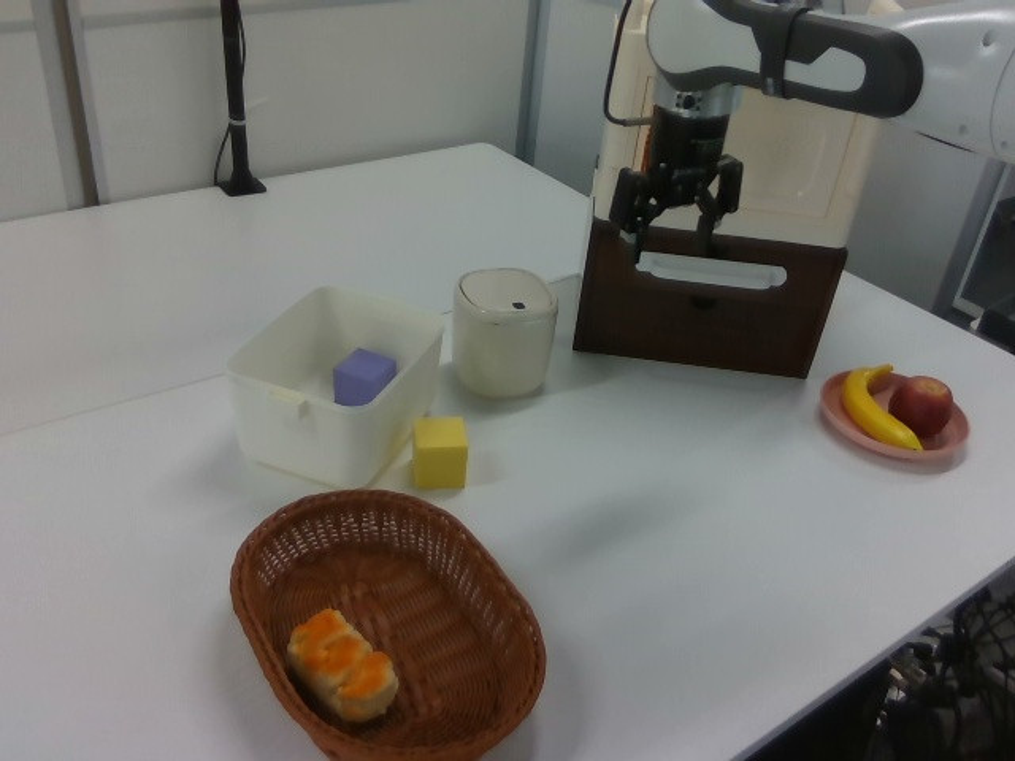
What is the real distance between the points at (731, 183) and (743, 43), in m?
0.297
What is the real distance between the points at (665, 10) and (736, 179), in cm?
28.6
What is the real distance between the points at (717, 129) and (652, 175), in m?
0.079
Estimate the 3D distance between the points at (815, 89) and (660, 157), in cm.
27.5
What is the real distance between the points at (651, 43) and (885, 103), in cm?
21.5
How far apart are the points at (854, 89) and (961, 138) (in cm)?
8.2
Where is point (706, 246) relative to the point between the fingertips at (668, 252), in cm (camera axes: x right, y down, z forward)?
4.3, -0.8, 0.6
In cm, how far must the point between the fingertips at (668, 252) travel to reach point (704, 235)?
4.6
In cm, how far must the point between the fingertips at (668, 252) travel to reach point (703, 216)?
5.6
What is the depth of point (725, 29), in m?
0.758
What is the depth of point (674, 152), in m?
0.969
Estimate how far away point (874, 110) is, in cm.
69.2
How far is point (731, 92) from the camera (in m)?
0.933
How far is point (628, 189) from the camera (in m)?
0.986
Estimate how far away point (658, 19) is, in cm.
79.7
